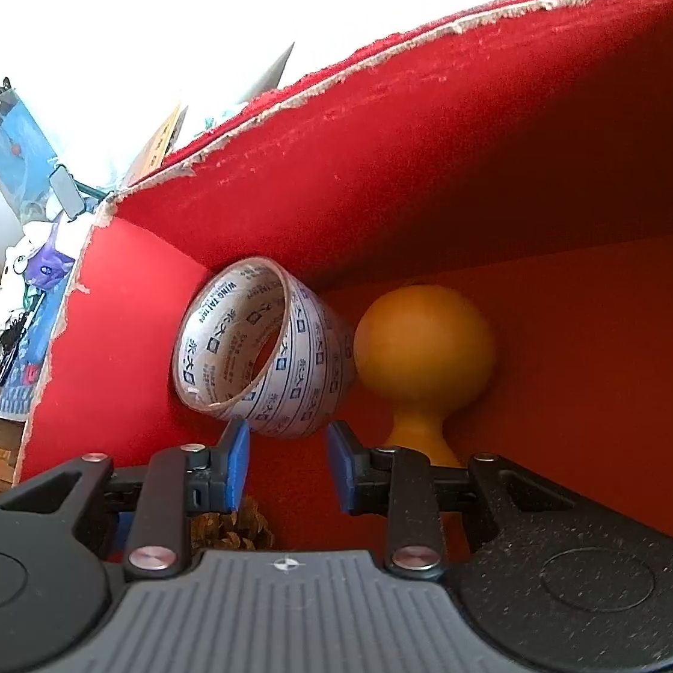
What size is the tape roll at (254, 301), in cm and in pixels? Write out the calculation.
Real size ≈ 9.6 cm
Opposite edges: (191, 302), (331, 413)
Size in the image = √((331 - 191)² + (413 - 302)²) = 179 px
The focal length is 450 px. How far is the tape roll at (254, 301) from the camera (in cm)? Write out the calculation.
Depth = focal length × real size / size in the image = 450 × 9.6 / 179 = 24.1 cm
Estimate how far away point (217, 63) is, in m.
0.546
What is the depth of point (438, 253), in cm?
20.4
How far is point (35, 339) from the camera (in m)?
0.573
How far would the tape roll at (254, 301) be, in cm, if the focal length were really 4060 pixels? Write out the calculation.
Depth = focal length × real size / size in the image = 4060 × 9.6 / 179 = 217.7 cm
